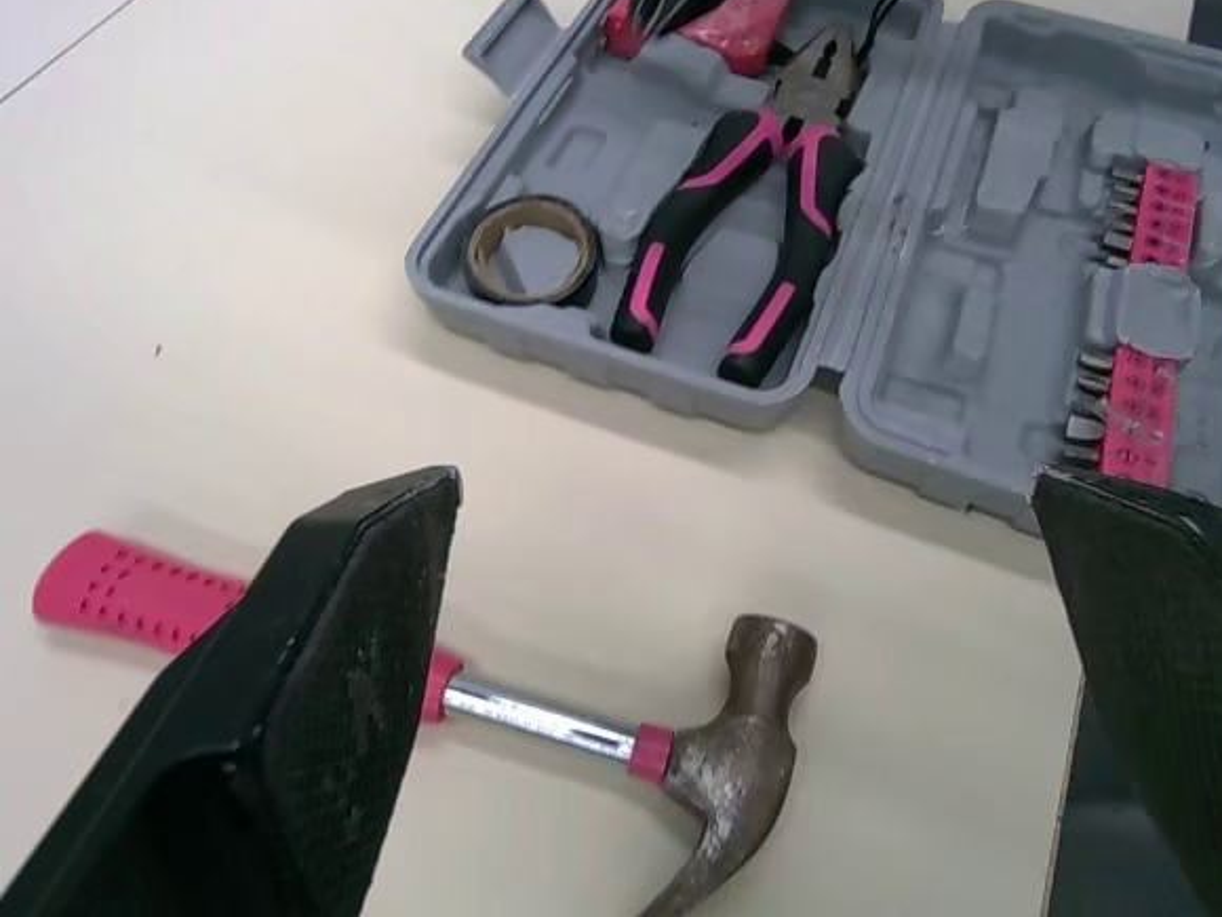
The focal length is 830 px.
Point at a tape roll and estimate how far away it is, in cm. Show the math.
Position in the image: (521, 211)
Edges: (466, 249), (599, 249)
Size in pixels = 599 - 466 = 133 px
True size: about 3.9 cm
Distance = focal length * true size / size in pixels = 830 * 3.9 / 133 = 24.3 cm
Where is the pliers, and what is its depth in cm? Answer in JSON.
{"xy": [797, 127], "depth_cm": 27.7}
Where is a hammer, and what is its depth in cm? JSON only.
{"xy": [727, 768], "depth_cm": 17.4}
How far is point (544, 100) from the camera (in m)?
0.274
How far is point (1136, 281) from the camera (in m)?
0.237
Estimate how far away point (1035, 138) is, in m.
0.268
